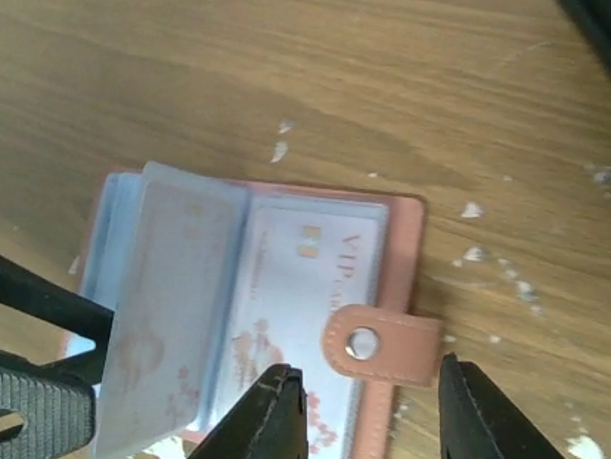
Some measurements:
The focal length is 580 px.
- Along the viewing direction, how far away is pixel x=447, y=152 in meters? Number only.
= 0.203
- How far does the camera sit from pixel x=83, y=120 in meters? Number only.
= 0.300
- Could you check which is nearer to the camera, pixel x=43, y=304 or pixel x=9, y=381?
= pixel x=9, y=381
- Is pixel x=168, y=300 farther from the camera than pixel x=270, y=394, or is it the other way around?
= pixel x=168, y=300
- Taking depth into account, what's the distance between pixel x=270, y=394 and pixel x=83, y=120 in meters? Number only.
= 0.254
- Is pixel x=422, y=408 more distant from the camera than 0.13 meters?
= yes
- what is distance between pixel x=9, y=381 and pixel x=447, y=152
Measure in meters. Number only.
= 0.148
